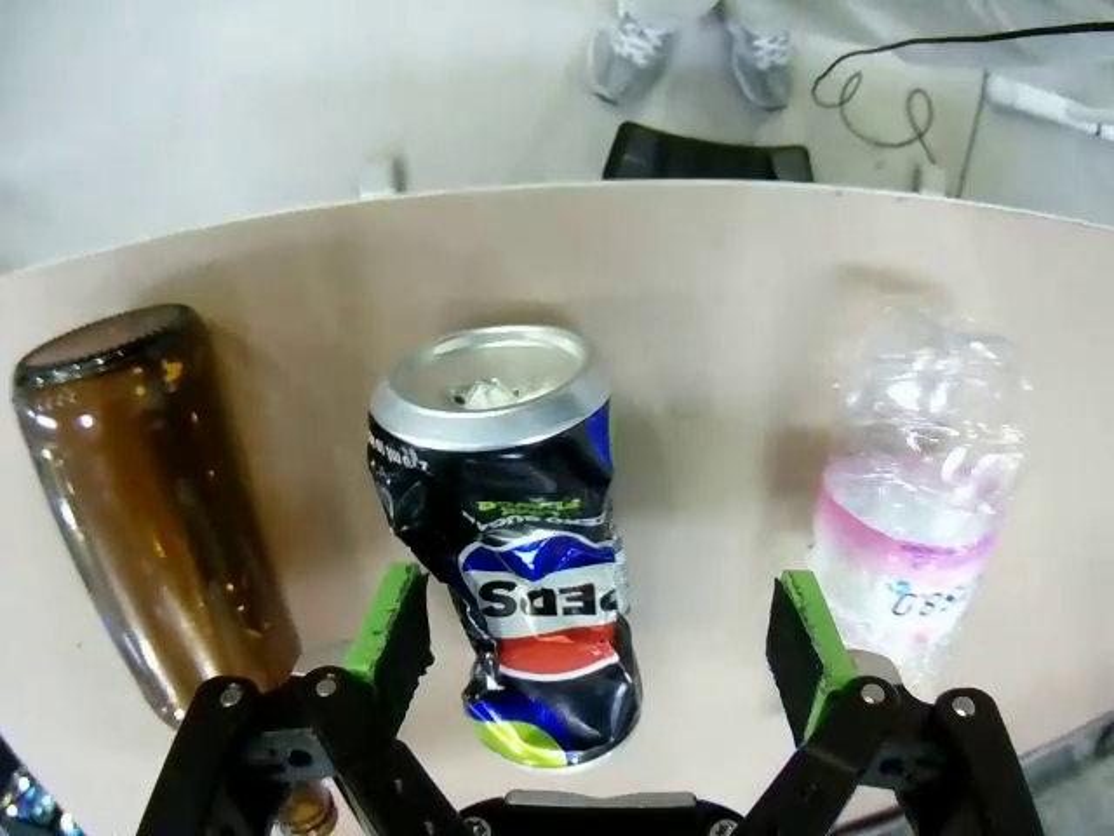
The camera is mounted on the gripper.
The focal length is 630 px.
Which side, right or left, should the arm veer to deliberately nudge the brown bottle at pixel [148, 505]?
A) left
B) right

A) left

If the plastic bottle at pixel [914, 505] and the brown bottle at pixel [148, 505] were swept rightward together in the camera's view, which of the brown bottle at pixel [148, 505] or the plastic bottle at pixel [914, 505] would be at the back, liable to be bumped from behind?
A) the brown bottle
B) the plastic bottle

A) the brown bottle

